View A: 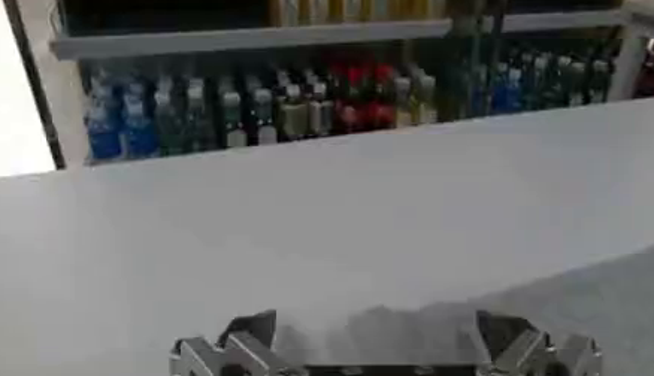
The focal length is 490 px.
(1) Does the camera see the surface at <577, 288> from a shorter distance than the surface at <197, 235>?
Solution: yes
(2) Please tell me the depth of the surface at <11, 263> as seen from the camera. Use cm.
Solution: 27.4
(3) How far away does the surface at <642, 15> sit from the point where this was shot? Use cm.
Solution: 112.4
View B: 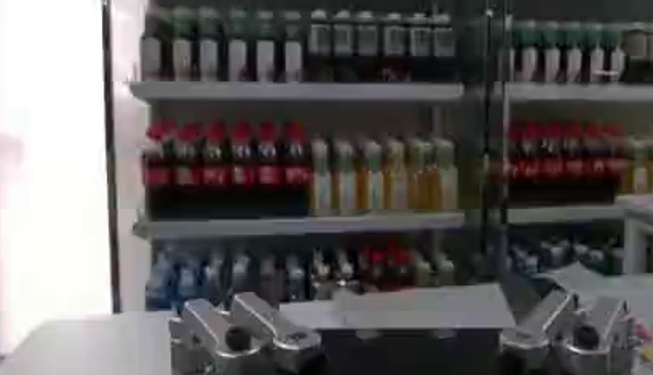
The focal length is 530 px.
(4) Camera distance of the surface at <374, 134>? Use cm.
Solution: 176.3
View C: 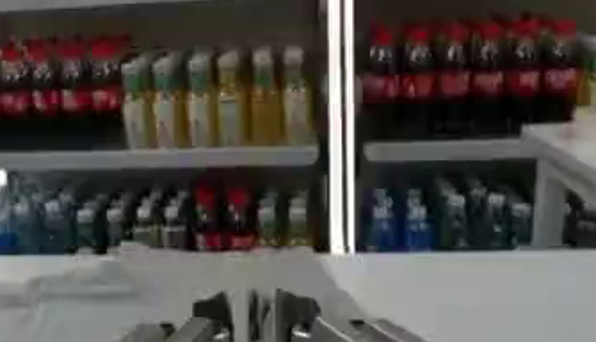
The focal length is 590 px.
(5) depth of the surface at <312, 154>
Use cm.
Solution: 127.8
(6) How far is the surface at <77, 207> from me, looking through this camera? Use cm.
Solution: 140.1
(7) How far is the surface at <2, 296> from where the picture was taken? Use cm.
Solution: 46.1
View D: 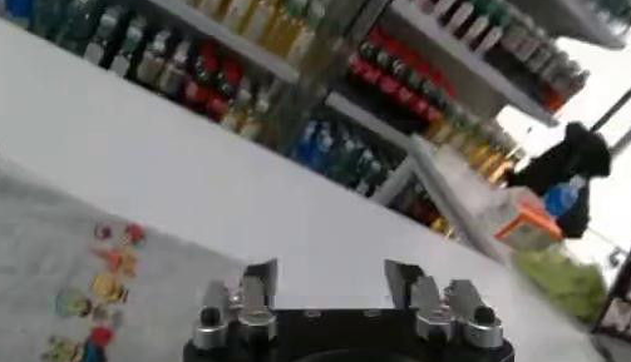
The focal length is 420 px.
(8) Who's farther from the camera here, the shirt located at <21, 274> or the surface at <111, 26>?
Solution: surface at <111, 26>
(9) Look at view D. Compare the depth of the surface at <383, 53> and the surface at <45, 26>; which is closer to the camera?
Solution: surface at <45, 26>
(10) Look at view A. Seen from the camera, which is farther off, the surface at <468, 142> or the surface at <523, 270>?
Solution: surface at <468, 142>
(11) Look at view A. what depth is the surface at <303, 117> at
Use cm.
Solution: 121.1
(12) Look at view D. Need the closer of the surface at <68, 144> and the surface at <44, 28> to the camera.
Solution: surface at <68, 144>
